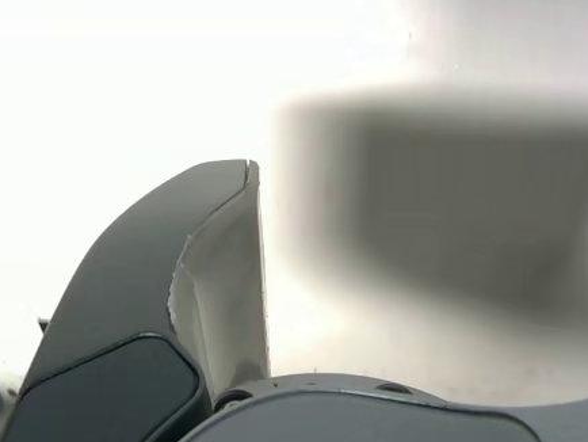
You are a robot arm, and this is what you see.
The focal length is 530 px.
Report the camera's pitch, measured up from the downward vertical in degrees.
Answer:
35 degrees
